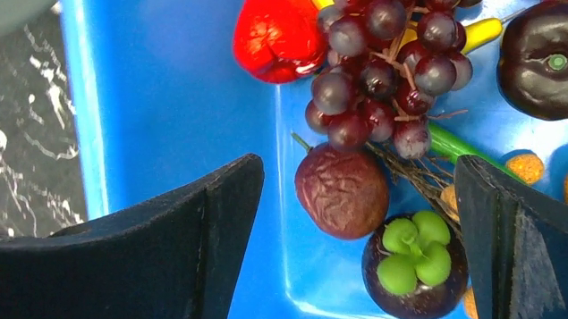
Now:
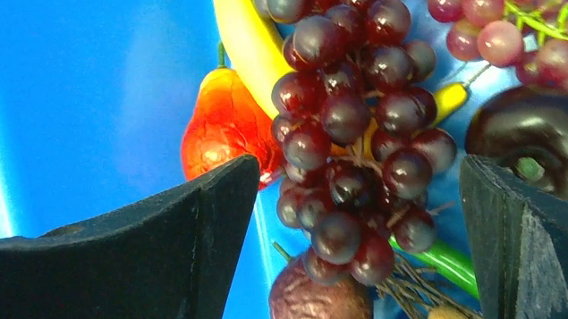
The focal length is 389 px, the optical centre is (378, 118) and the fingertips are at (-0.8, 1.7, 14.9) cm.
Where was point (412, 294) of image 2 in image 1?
[424, 178]
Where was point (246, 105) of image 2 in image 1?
out of view
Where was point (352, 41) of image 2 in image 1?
out of view
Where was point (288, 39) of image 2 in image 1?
out of view
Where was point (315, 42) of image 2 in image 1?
out of view
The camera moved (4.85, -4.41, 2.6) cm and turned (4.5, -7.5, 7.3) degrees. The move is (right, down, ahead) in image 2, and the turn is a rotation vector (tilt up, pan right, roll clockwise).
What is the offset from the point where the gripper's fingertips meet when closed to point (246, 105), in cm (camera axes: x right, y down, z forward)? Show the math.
Match in image 1: out of view, so can't triangulate
Estimated depth ~ 21.3 cm
Right of the camera = (x - centre x) * depth / focal length = (246 - 378) * 21.3 / 389 = -7.2 cm
Down from the camera = (y - centre y) * depth / focal length = (105 - 118) * 21.3 / 389 = -0.7 cm
Offset = (right, down, depth) - fingertips = (-7.2, -0.7, 21.3) - (-0.8, 1.7, 14.9) = (-6.4, -2.4, 6.4) cm
Between the fingers? no
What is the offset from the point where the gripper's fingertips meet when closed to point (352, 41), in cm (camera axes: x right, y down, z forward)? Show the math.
Match in image 1: out of view, so can't triangulate
Estimated depth ~ 17.2 cm
Right of the camera = (x - centre x) * depth / focal length = (352 - 378) * 17.2 / 389 = -1.1 cm
Down from the camera = (y - centre y) * depth / focal length = (41 - 118) * 17.2 / 389 = -3.4 cm
Offset = (right, down, depth) - fingertips = (-1.1, -3.4, 17.2) - (-0.8, 1.7, 14.9) = (-0.3, -5.1, 2.3) cm
Between the fingers? no
